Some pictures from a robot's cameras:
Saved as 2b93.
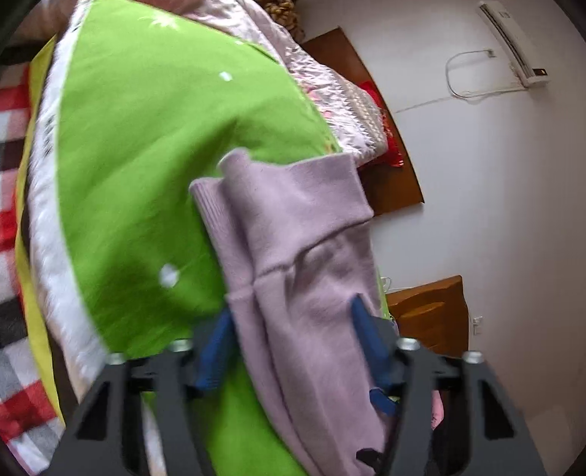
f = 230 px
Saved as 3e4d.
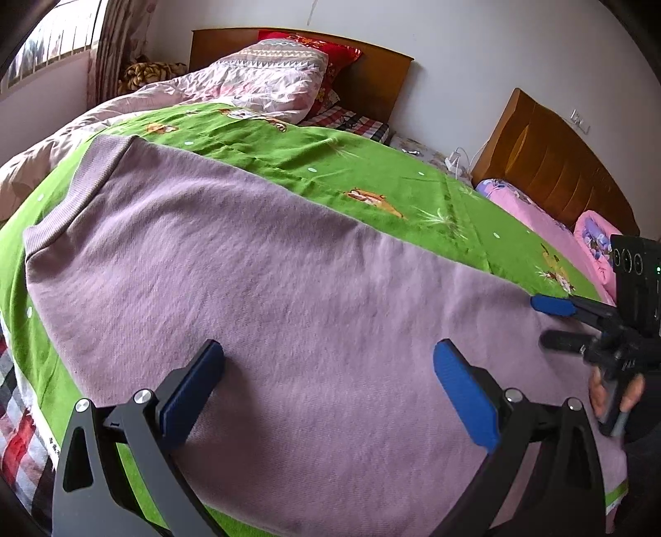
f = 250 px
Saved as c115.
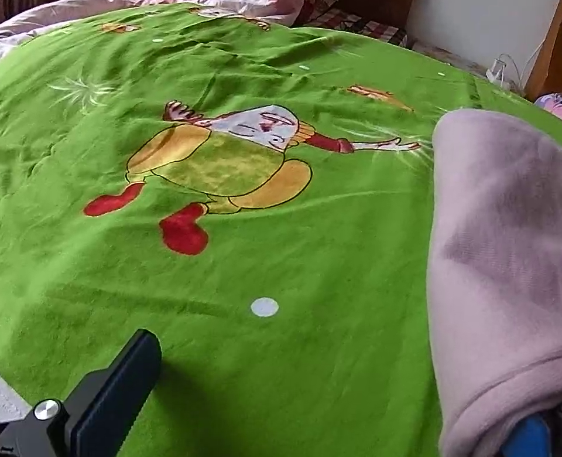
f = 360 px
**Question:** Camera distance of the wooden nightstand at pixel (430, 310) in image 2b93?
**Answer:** 142.1 centimetres, roughly.

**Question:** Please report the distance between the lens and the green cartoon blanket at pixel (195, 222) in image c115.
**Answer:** Roughly 16.2 centimetres.

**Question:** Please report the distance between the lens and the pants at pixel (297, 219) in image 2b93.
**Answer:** 14.4 centimetres, roughly.

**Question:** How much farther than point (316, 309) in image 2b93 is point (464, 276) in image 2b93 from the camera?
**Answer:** Point (464, 276) in image 2b93 is farther by 124.9 centimetres.

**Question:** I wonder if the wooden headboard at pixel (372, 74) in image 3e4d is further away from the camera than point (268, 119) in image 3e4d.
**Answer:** yes

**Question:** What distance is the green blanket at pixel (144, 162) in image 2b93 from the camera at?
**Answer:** About 9.3 centimetres.

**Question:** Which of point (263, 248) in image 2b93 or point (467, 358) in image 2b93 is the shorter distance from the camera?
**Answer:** Point (467, 358) in image 2b93 is nearer the lens.

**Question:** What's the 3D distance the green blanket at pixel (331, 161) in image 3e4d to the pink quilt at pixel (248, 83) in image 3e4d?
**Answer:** 92.1 centimetres or so.

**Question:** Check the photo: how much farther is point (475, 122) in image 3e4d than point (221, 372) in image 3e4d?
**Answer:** The gap is 102.5 centimetres.

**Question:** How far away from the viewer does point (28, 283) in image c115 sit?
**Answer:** That's 13.0 centimetres.

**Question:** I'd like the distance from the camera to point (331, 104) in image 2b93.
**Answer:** Maybe 102.0 centimetres.

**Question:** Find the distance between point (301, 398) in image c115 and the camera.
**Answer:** 11.2 centimetres from the camera.

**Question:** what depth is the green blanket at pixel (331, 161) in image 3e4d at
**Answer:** About 29.9 centimetres.

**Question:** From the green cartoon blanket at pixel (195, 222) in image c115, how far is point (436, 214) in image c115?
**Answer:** It comes to 10.8 centimetres.

